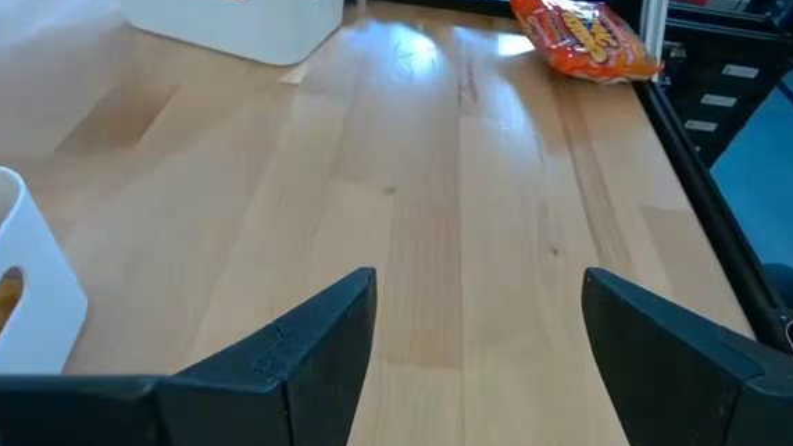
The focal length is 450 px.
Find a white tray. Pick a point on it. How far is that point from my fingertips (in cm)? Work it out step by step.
Where the fingertips would meet: at (477, 285), depth ~ 11.0 cm
White tray: at (267, 27), depth ~ 38.4 cm
Forward = object depth - fingertip depth = 38.4 - 11.0 = 27.4 cm
Right of the fingertips ~ -15.5 cm
Down from the fingertips ~ -17.3 cm
Total distance = sqrt(forward**2 + right**2 + down**2) = sqrt(27.4**2 + (-15.5)**2 + (-17.3)**2) = 35.9 cm
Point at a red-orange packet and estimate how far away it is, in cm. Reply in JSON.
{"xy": [588, 43], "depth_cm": 43.2}
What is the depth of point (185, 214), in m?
0.28
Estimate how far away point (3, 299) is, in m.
0.18
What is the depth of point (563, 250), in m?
0.30
